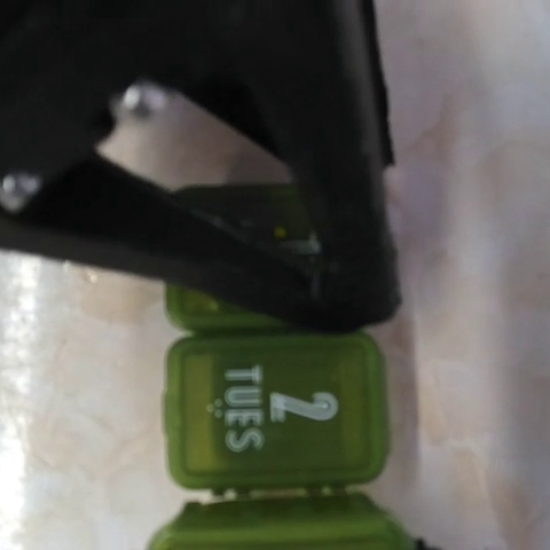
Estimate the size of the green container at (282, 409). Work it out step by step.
Physical span: about 4.1 cm
Edge pixels: (165, 415), (385, 409)
Span in pixels = sqrt((385 - 165)^2 + (415 - 409)^2) = 220 px
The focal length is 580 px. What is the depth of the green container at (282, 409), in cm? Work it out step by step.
Distance = focal length * physical span / span in pixels = 580 * 4.1 / 220 = 10.8 cm
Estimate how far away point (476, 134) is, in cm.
14.3
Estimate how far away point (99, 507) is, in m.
0.122
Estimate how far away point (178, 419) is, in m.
0.105
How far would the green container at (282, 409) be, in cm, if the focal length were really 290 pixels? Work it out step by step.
Distance = focal length * physical span / span in pixels = 290 * 4.1 / 220 = 5.4 cm
